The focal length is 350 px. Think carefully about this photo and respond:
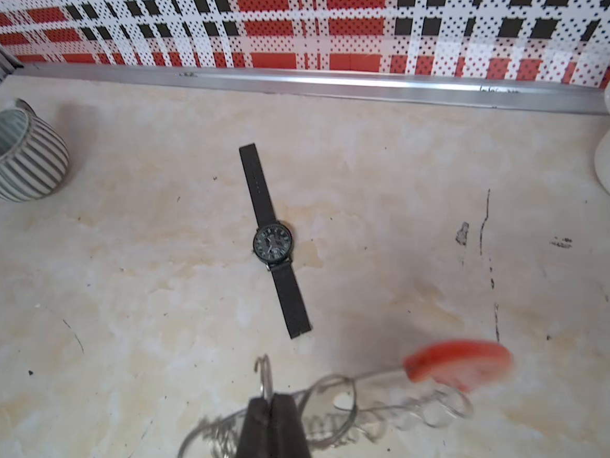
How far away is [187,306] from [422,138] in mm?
298

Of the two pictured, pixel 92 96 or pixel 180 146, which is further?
pixel 92 96

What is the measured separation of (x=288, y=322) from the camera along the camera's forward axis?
1.048 ft

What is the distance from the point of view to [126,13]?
1.588ft

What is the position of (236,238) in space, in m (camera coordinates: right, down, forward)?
(-0.075, 0.009, 0.365)

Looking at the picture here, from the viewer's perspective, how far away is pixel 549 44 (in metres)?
0.406

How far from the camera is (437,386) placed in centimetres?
28.6

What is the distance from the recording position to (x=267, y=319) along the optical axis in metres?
0.324

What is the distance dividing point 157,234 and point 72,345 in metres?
0.134

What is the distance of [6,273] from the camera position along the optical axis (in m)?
0.378

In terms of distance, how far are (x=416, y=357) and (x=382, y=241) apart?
0.329 feet

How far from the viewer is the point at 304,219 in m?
0.366

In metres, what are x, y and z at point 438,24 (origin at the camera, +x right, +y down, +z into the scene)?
(0.148, -0.217, 0.416)

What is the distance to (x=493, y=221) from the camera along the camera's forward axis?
0.343 m

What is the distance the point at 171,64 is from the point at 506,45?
0.462 m

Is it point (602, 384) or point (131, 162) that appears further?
point (131, 162)

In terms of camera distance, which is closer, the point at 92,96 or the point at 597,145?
the point at 597,145
